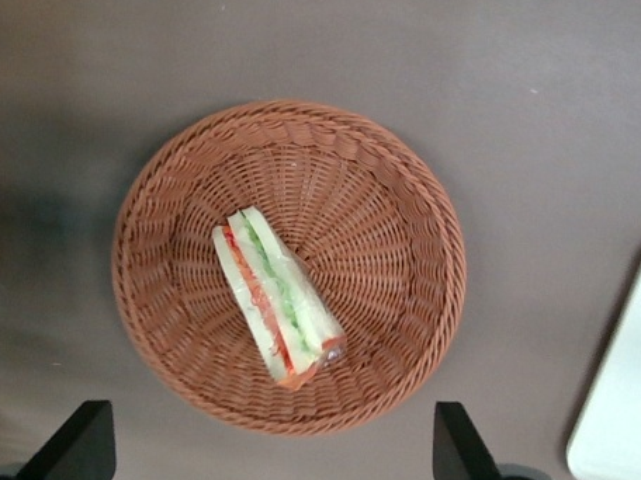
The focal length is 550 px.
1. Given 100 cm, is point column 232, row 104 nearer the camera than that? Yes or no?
Yes.
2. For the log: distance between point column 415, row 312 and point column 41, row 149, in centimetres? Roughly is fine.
37
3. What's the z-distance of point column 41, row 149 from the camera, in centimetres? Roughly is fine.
49
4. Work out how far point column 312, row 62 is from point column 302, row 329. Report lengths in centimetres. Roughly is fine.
22
